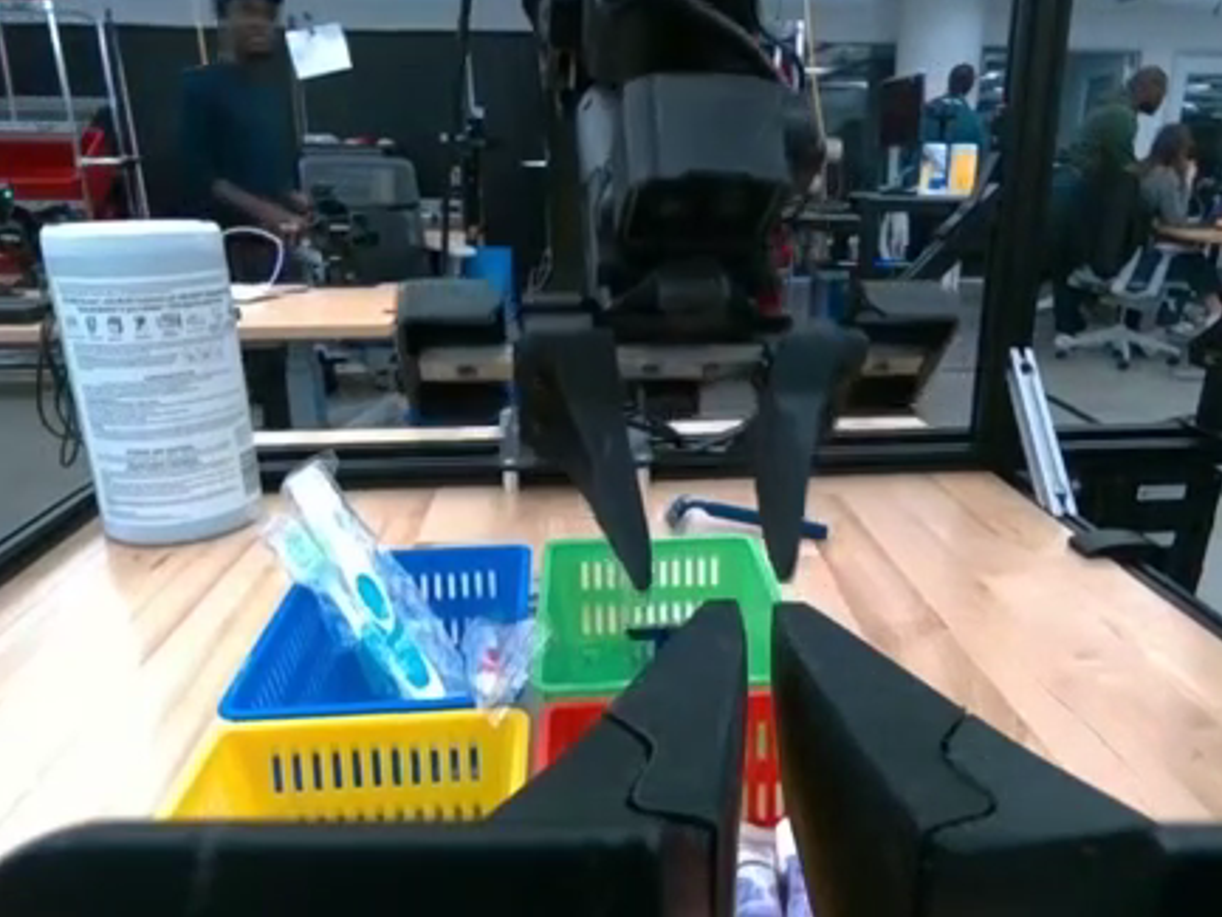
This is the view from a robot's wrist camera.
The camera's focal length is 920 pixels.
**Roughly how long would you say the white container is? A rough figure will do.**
approx. 22 cm

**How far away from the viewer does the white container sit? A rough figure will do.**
approx. 59 cm

